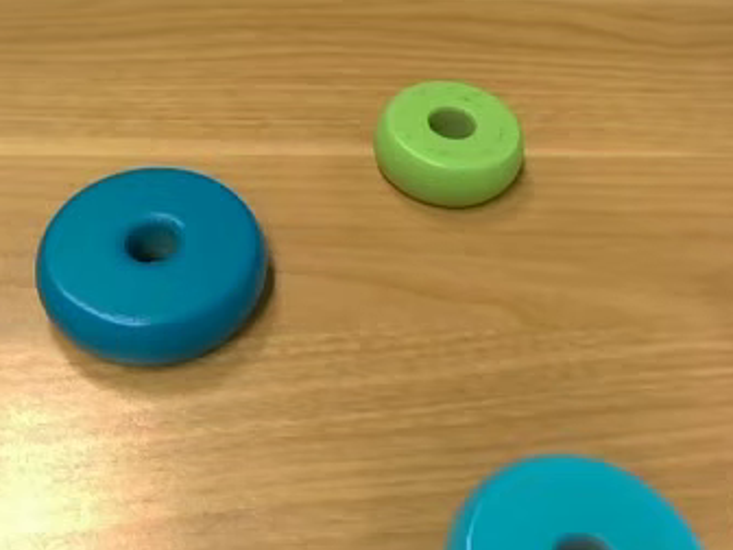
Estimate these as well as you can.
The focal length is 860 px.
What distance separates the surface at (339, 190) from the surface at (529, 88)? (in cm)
10.2 centimeters.

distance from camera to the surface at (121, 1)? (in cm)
35.8 centimeters.

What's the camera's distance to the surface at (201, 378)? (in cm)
24.3 centimeters.

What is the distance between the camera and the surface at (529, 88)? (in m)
0.345 meters.

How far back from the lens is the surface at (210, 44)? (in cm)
34.3 centimeters.

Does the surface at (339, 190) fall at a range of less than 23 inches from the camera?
Yep.

